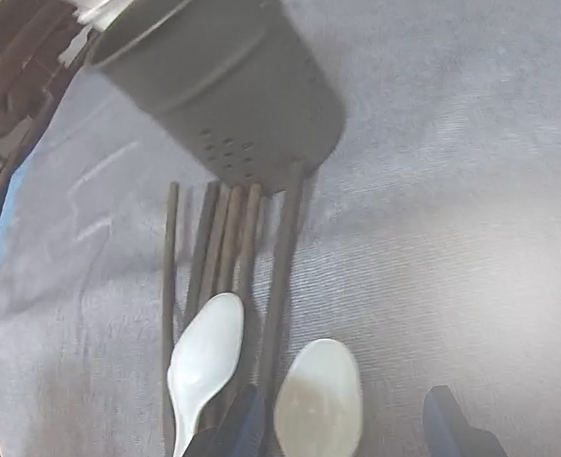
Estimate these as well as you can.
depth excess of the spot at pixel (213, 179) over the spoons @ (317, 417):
0.083 meters
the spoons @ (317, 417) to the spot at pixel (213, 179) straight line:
0.122 meters
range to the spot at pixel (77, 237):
0.247 meters
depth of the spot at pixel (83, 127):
0.349 meters
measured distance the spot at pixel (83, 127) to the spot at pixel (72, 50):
0.362 meters
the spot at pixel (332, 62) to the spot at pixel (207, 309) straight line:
0.135 meters
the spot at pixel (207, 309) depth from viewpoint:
0.147 meters
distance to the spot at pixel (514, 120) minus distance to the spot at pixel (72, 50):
-0.455 meters
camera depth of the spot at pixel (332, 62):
0.195 meters
